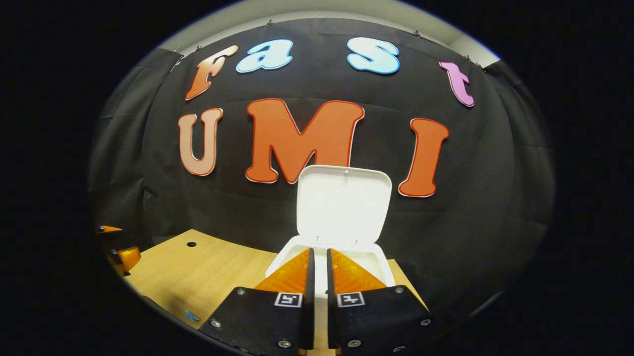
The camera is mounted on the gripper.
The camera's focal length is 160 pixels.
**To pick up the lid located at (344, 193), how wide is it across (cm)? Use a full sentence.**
Measured across, the lid located at (344, 193) comes to 16.7cm.

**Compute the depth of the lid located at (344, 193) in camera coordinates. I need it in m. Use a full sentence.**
Seen from the camera, the lid located at (344, 193) lies at a depth of 0.279m.

